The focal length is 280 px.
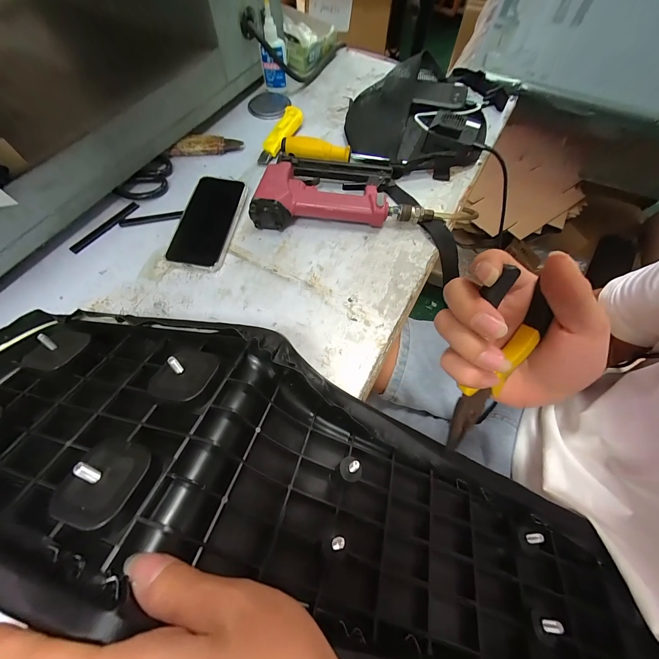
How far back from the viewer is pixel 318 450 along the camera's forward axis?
0.829 ft

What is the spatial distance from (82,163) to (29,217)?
3.79 inches

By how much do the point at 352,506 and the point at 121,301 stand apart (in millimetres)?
365

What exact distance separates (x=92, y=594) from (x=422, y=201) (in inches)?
20.77

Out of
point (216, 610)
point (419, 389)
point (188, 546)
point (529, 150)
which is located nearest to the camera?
point (216, 610)

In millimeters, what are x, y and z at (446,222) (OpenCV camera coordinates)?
(173, -159, 416)

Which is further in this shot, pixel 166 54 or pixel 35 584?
pixel 166 54

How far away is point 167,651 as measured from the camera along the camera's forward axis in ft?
0.370

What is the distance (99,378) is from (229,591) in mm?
207

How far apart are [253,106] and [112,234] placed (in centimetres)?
37.7

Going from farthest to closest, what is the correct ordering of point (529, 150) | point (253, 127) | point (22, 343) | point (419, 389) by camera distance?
point (529, 150) > point (253, 127) > point (419, 389) > point (22, 343)

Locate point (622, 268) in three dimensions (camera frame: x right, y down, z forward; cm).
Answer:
(143.2, -29.8, 137.6)

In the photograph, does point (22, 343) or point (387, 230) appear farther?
point (387, 230)

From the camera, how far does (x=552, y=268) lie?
17.4 cm

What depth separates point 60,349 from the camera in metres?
0.262

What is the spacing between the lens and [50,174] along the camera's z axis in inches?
13.92

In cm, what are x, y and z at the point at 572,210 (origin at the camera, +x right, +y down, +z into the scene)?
(87.6, -42.7, 101.5)

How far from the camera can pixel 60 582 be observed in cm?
13.7

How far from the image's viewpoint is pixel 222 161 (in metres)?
0.480

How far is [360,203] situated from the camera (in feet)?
1.304

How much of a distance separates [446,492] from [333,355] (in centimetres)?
17.7

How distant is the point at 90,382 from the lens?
0.800ft

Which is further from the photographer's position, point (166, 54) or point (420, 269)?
point (166, 54)
